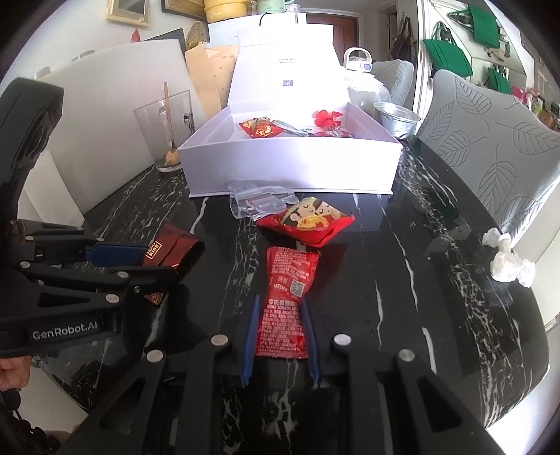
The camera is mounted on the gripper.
Going straight from the open white box @ x=291, y=165 to point x=273, y=168 covers 17 millimetres.
The camera's distance to the open white box @ x=291, y=165 is greater than its distance to the red ketchup sachet @ x=292, y=270 by 60 millimetres.
In the real scene, point x=263, y=216 and the red ketchup sachet @ x=292, y=270 are separated by 57 millimetres, point to point.
The estimated depth of point x=240, y=99 from the camera is 329 millimetres.
The picture puts point x=247, y=410 at a depth of 88 millimetres.
The camera is separated from point x=263, y=216 by 170 millimetres.
Point x=302, y=163 has a depth from the camera of 191 millimetres.
